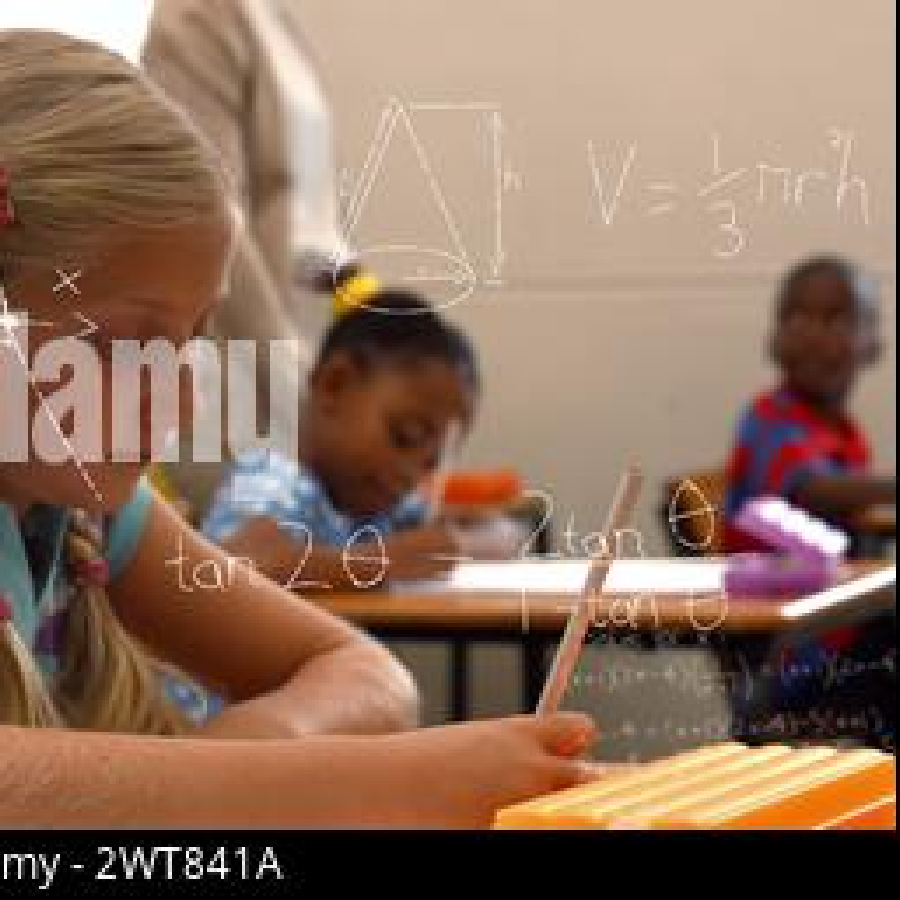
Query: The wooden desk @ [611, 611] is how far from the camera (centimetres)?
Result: 303.1 centimetres
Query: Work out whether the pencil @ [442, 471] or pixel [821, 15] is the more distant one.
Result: The pencil @ [442, 471]
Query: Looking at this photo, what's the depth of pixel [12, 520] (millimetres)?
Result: 3079 millimetres
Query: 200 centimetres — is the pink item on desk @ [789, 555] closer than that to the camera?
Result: No
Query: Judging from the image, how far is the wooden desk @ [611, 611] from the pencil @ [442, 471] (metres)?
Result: 0.540 metres
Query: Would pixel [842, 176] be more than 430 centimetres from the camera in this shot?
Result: No
